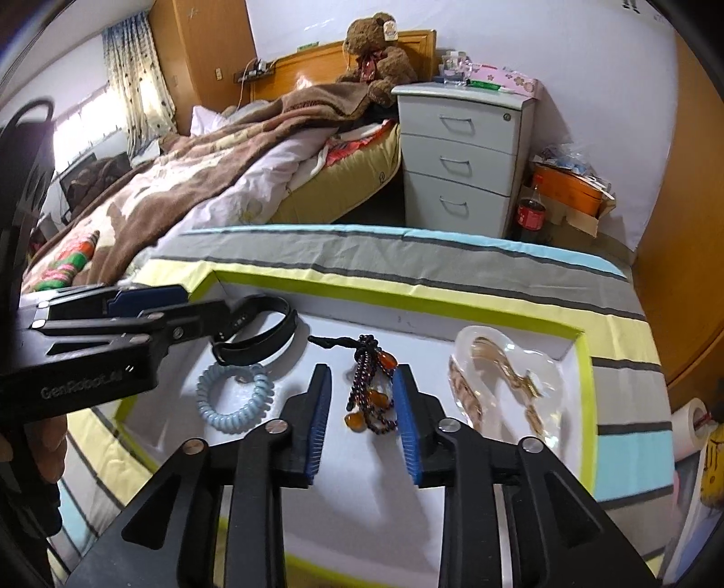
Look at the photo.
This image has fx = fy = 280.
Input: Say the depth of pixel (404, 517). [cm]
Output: Looks like 10.9 cm.
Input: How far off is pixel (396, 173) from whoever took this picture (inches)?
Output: 36.0 in, roughly.
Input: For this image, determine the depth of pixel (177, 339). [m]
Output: 0.110 m from the camera.
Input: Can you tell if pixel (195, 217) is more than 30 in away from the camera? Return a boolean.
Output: false
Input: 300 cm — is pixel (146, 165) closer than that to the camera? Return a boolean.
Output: true
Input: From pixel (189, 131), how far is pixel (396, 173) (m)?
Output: Just about 1.976 m.
